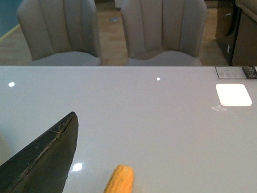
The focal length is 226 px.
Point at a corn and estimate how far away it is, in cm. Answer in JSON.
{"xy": [118, 185], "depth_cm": 37.9}
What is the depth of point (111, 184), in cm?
38.2
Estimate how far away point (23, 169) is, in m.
0.066
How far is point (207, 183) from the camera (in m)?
0.445
